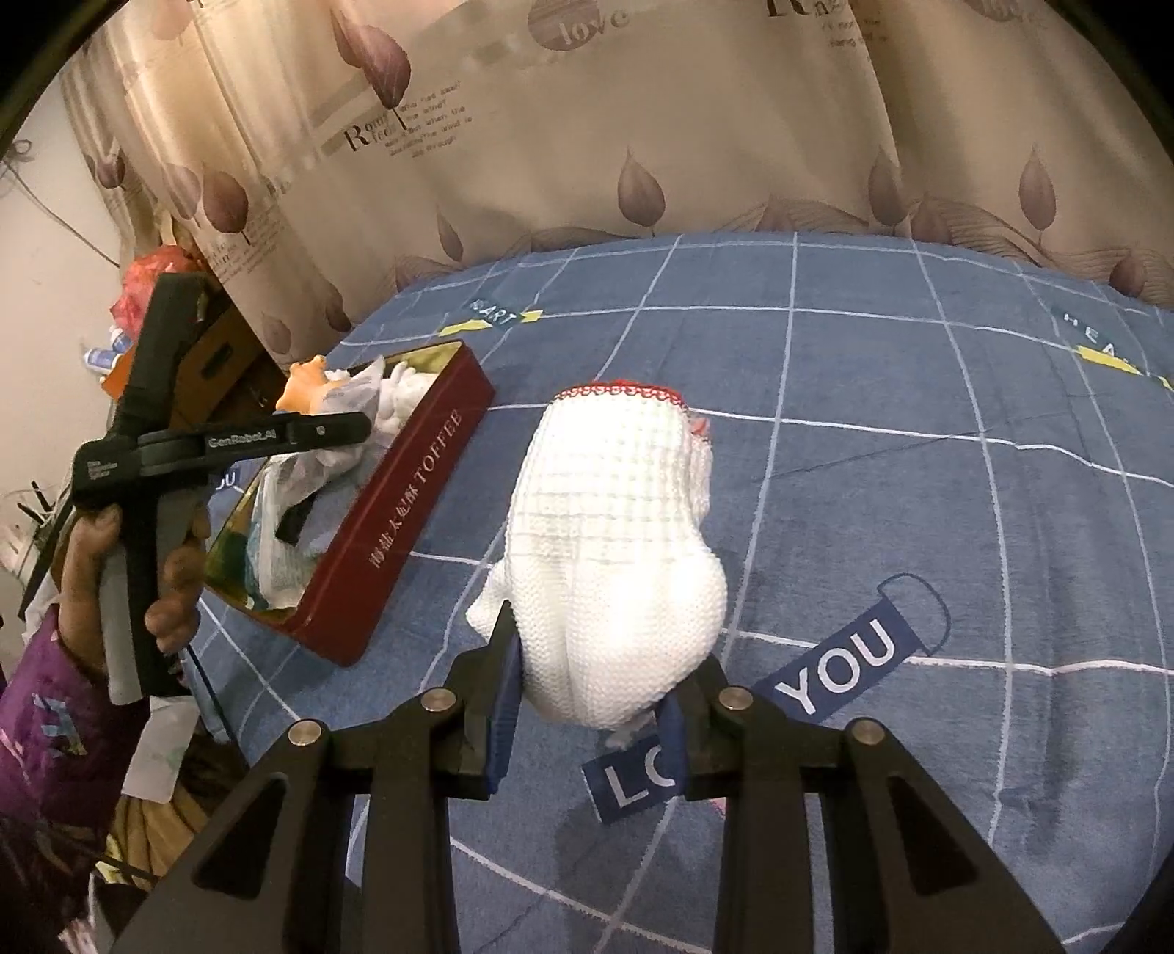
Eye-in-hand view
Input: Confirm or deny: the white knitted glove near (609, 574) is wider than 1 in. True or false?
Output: true
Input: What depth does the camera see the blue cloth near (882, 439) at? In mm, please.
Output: ~201 mm
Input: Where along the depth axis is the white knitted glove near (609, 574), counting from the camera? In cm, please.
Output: ~9.5 cm
